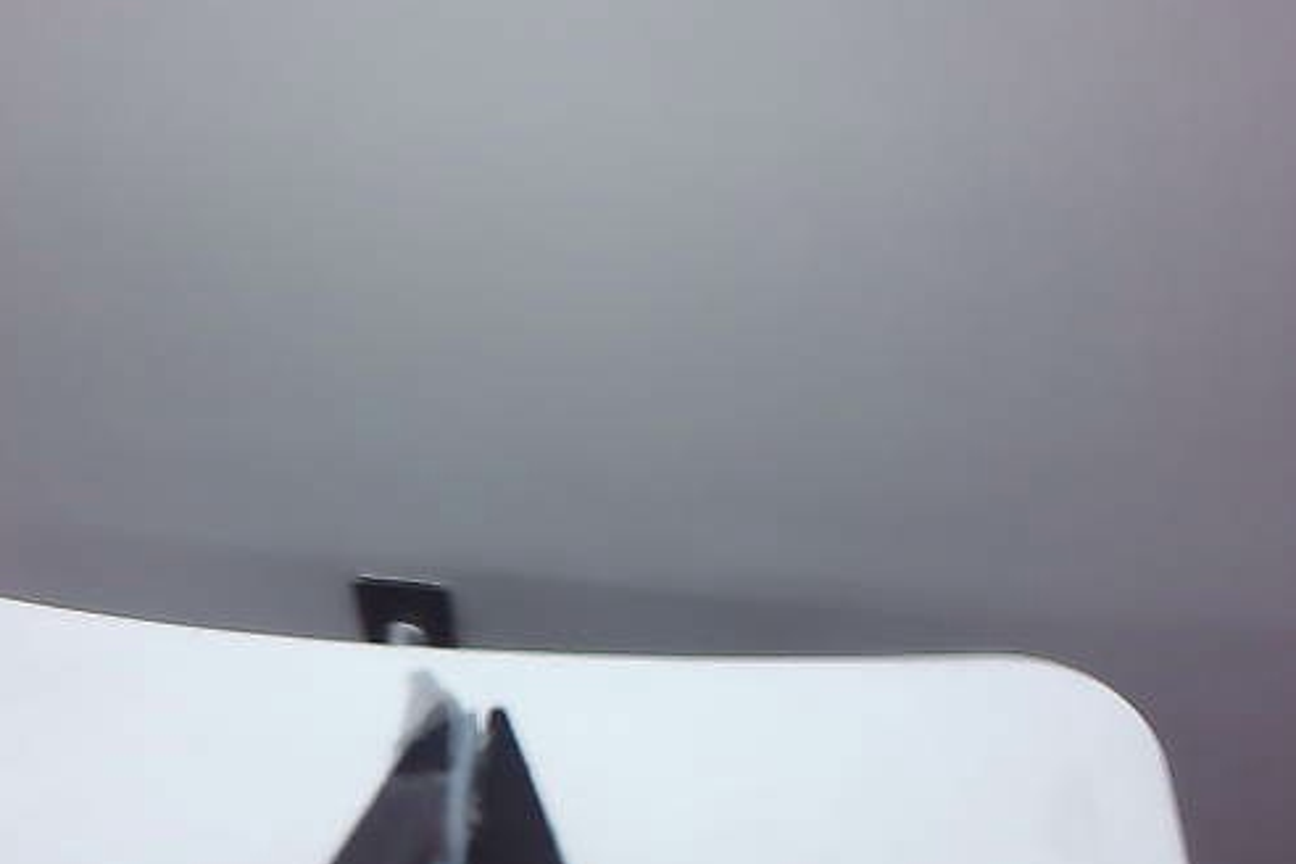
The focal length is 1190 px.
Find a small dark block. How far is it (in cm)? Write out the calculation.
Position in the image: (399, 609)
Edges: (355, 608), (457, 615)
Span in pixels = √((457 - 355)² + (615 - 608)²) = 102 px
Actual span ≈ 9.2 cm
Depth = focal length · actual span / span in pixels = 1190 · 9.2 / 102 = 107.3 cm
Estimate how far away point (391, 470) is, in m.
0.959
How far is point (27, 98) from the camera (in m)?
0.908
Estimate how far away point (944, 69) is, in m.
0.724
